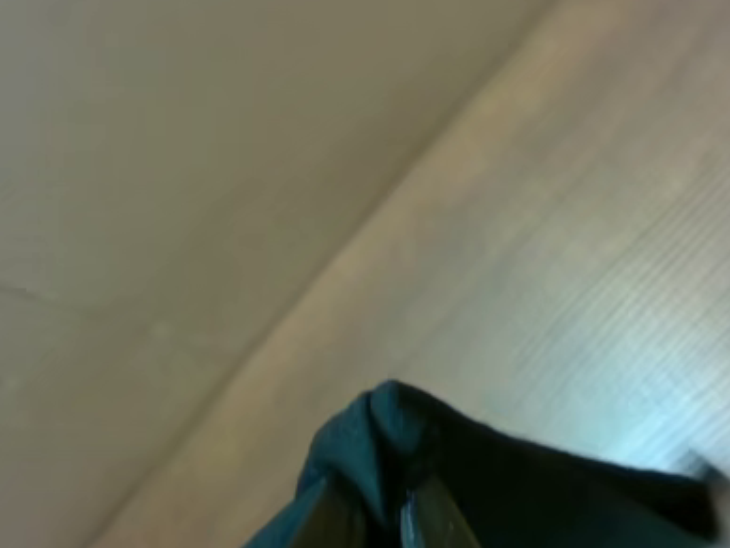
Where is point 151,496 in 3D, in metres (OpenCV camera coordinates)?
(-0.273, 0.284, 0.792)

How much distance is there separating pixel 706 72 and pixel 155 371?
0.645 m

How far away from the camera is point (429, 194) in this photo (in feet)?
2.257

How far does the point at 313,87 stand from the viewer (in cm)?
58.3

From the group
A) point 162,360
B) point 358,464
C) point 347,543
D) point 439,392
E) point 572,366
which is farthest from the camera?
point 162,360

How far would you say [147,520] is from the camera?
0.783 meters

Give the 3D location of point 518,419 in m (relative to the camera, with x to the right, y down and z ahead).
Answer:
(0.140, 0.131, 0.553)

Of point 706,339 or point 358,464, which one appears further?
point 706,339

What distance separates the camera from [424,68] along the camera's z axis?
640 millimetres

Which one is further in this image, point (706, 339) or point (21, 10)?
point (706, 339)

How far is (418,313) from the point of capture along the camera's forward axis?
0.648 m

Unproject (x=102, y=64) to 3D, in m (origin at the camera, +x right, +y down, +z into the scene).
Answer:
(-0.203, -0.162, 0.474)

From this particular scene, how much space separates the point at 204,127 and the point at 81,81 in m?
0.108

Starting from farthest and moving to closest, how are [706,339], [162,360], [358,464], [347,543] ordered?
1. [162,360]
2. [706,339]
3. [358,464]
4. [347,543]

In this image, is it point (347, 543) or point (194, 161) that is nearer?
point (347, 543)

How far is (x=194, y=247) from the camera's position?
62.4 cm

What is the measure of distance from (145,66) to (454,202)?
13.25 inches

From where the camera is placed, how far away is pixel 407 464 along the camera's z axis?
87 mm

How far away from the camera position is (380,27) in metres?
0.581

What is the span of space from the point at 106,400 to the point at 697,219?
24.67 inches

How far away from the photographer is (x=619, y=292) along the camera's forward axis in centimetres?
53.5

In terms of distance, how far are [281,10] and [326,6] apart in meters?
0.044

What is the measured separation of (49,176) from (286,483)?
1.295ft
